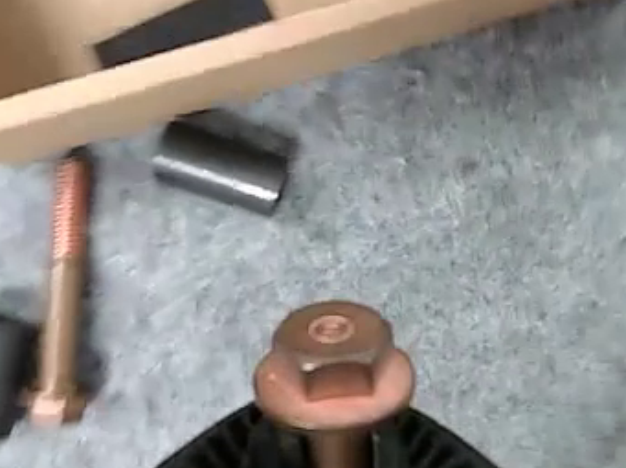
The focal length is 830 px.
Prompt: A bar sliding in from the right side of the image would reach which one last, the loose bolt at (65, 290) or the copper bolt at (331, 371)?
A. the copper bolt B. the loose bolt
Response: B

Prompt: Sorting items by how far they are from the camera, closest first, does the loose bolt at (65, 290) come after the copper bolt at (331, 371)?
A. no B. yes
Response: B

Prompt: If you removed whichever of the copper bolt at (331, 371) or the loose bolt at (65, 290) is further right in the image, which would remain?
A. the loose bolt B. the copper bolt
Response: A

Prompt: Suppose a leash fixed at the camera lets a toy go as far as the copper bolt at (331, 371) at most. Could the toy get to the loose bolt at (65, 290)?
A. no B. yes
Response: A

